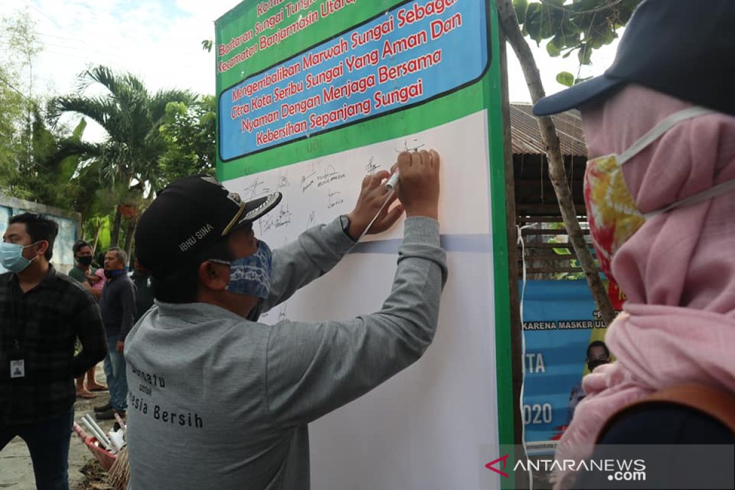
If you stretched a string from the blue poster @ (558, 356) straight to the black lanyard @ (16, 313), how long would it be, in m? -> roughly 2.83 m
